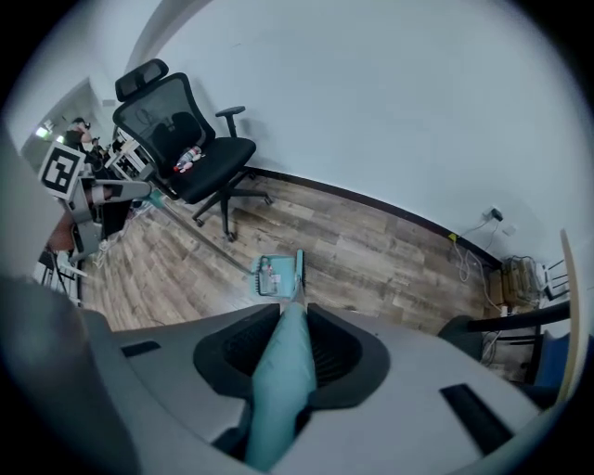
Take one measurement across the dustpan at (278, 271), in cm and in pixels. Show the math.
True size ≈ 26.3 cm
Endpoints: (276, 254), (283, 299)
Apparent size = sqrt((283 - 276)^2 + (299 - 254)^2) = 46 px
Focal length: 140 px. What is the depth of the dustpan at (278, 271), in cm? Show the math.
Distance from the camera = focal length * true size / apparent size = 140 * 26.3 / 46 = 80.0 cm
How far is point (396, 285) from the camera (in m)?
0.67
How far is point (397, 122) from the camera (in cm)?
43.5
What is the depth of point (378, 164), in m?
0.66
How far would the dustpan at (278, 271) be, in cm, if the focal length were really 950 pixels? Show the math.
Distance from the camera = focal length * true size / apparent size = 950 * 26.3 / 46 = 543.2 cm
